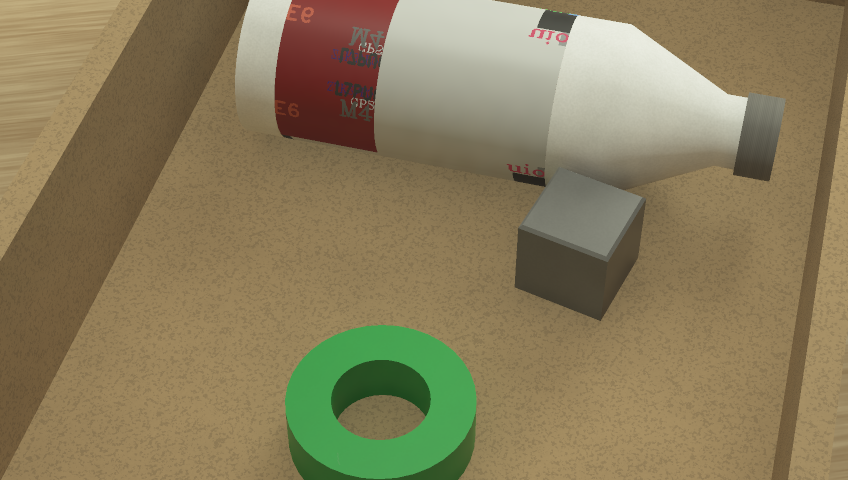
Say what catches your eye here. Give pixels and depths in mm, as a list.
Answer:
- block (579, 243): 569 mm
- bottle (493, 91): 591 mm

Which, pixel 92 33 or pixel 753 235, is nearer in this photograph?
pixel 753 235

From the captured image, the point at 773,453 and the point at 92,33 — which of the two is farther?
the point at 92,33

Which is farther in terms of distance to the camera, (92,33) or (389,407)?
(92,33)

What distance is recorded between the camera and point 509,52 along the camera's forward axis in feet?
1.94

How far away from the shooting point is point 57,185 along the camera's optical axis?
544 mm

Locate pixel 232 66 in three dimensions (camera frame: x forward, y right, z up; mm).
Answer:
(678, -76, 69)

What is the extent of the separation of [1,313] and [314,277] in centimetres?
12.3

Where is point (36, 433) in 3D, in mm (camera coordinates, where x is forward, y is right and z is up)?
(557, -127, -64)

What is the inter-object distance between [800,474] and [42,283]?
0.25 m

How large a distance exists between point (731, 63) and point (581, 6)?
68 mm

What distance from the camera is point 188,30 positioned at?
25.10 inches

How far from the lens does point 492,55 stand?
1.943ft

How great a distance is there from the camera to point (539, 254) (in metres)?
0.58

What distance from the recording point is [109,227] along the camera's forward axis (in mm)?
596

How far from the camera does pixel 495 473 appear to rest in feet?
1.79

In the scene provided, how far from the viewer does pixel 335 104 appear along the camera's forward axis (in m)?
0.61

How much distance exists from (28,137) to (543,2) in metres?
0.22
